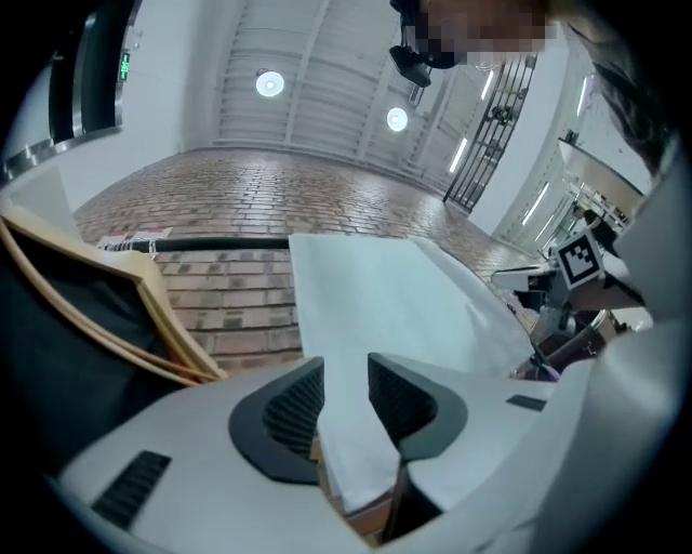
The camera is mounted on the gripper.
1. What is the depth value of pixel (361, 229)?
About 0.878 meters from the camera.
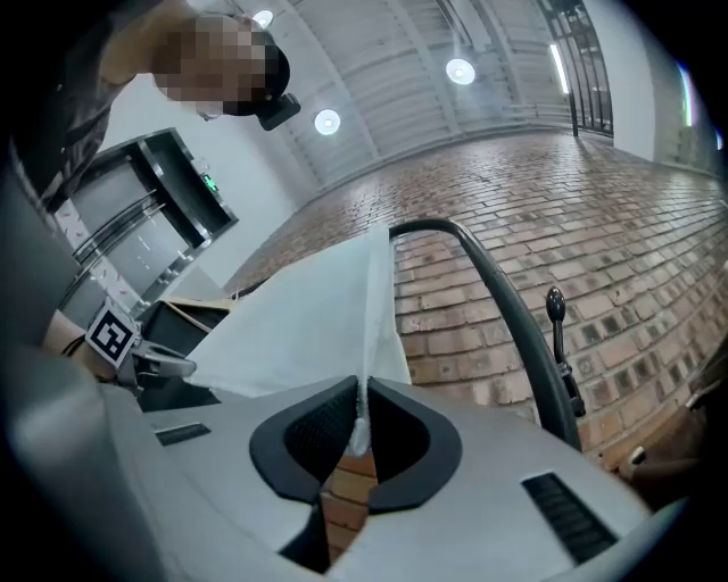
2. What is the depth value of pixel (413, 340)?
About 0.389 meters from the camera.
